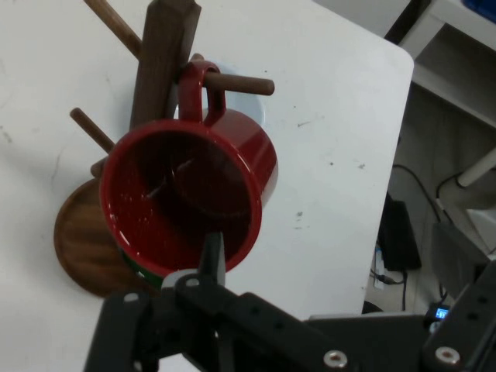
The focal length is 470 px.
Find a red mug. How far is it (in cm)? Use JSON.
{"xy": [190, 177], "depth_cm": 35.1}
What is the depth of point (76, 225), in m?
0.475
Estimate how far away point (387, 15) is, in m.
1.223
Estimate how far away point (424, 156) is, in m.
1.500
